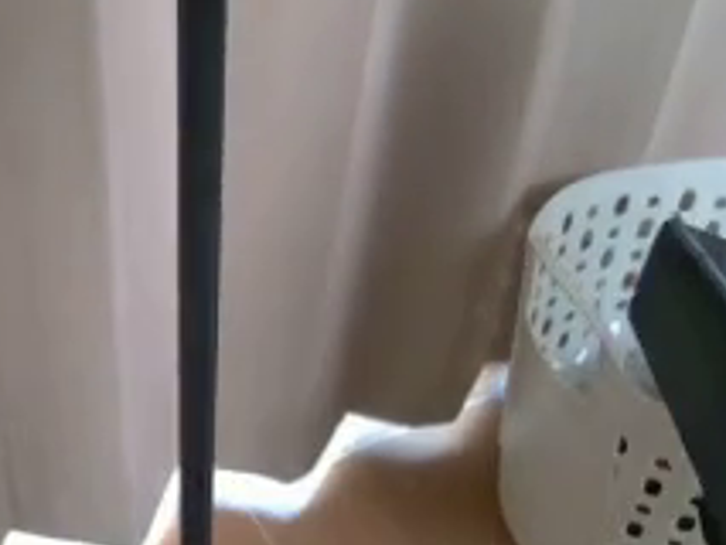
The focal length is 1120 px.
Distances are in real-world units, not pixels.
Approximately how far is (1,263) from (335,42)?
0.989 feet

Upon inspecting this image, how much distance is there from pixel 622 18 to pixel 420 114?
199 millimetres

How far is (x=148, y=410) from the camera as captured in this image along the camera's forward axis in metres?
0.977

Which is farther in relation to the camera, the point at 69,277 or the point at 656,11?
the point at 656,11

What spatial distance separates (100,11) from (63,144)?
4.19 inches

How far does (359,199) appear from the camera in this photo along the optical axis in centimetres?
96.4

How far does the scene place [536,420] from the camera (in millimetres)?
1054

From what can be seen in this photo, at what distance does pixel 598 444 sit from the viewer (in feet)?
3.169

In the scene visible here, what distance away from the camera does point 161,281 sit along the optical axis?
890 millimetres

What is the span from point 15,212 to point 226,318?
0.923ft

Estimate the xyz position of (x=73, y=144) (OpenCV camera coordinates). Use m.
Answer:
(-0.199, -0.088, 0.750)

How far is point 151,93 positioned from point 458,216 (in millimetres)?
397

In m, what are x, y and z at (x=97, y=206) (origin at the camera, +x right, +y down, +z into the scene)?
(-0.191, -0.048, 0.784)

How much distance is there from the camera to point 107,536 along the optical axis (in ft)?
3.495

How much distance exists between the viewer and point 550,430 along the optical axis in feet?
3.374

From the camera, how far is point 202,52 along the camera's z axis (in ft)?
1.644

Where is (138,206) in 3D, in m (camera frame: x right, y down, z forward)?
(-0.166, -0.049, 0.810)

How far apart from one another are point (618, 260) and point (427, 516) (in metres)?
0.333

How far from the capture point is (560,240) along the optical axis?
1159mm

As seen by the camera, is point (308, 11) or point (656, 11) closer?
point (308, 11)
